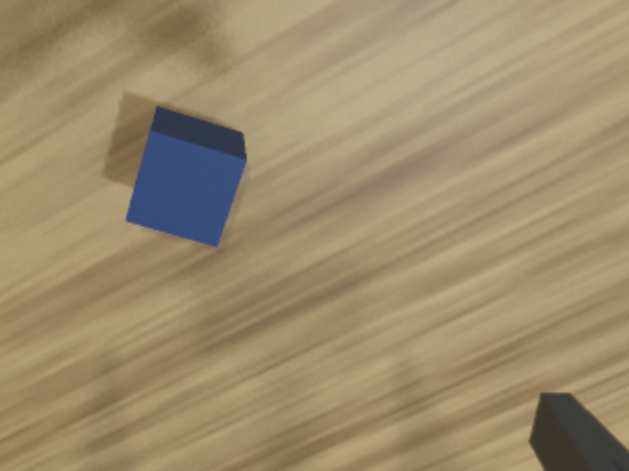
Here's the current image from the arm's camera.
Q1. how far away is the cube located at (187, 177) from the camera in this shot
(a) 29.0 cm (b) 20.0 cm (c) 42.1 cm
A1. b

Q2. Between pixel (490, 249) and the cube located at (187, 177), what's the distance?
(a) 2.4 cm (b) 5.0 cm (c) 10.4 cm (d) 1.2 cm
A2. c

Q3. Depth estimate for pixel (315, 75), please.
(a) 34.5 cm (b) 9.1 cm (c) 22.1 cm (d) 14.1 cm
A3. c

